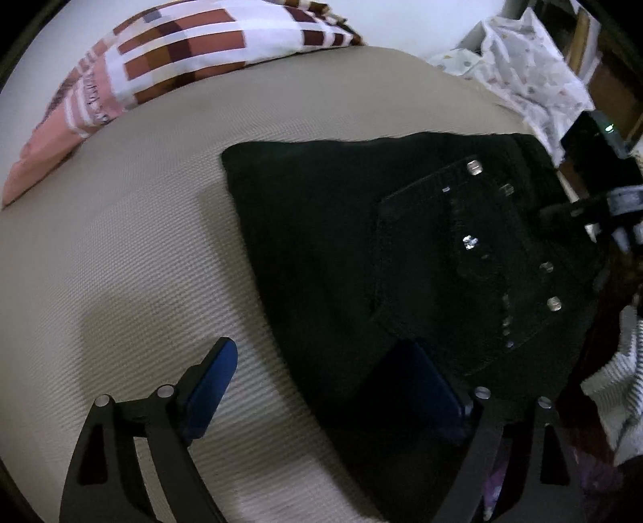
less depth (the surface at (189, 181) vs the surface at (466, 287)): The surface at (466, 287).
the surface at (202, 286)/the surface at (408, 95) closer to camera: The surface at (202, 286).
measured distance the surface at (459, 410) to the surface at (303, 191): 12.6 centimetres.
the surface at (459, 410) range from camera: 6.2 centimetres.
